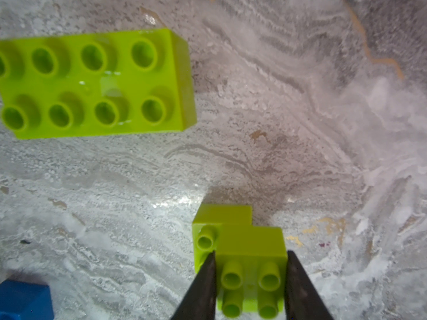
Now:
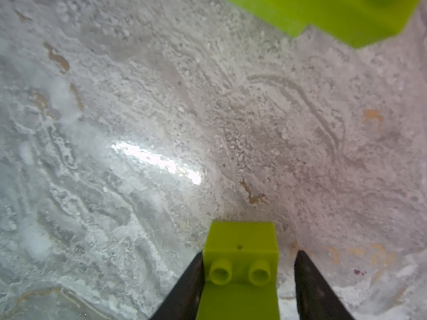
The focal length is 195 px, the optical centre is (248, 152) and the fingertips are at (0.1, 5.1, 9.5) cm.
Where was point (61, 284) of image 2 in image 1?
out of view
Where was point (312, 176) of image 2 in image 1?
[243, 194]
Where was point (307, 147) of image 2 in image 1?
[227, 178]
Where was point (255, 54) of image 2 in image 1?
[160, 140]
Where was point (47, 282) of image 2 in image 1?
out of view
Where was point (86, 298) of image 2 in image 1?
out of view
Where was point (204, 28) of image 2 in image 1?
[124, 143]
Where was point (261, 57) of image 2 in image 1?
[165, 141]
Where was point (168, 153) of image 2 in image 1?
[144, 225]
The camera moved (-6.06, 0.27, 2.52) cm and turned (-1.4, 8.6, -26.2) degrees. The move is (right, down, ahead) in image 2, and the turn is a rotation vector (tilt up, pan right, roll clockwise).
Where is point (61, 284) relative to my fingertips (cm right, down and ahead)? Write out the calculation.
In image 1: out of view, so can't triangulate
Estimated depth ≈ 11.3 cm
Right of the camera ≈ -10.8 cm
Down from the camera ≈ 7.2 cm
From the fingertips = (right, down, depth) − fingertips = (-10.8, 7.2, 11.3) − (0.1, 5.1, 9.5) = (-10.9, 2.1, 1.8) cm
Would the fingertips close on that exact spot? no
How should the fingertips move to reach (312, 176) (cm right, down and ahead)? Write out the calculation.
In image 1: (243, 194)
Lens distortion: small
Corrected for the turn = (243, 194) rotated by (1.4, -8.6, 26.2) degrees = (197, 177)
Parallax in x = 197 − 312 = -115 px
Pixels from centre = 197 − 248 = -51 px
Depth = (focal length × move right − pixels from centre × move ahead) ÷ parallax = (195 × (-6.06) − (-51) × 2.52) ÷ (-115) = (-1181.7 − (-128.52)) ÷ (-115) = -1053.18 ÷ (-115) = 9.2 cm
Right of the camera = (x − centre x) × depth ÷ focal length = (312 − 248) × 9.2 ÷ 195 = 3.0 cm
Down from the camera = (y − centre y) × depth ÷ focal length = (176 − 152) × 9.2 ÷ 195 = 1.1 cm
From the fingertips = (right, down, depth) − fingertips = (3.0, 1.1, 9.2) − (0.1, 5.1, 9.5) = (2.9, -4.0, -0.3) cm
Would the fingertips close on that exact spot? no
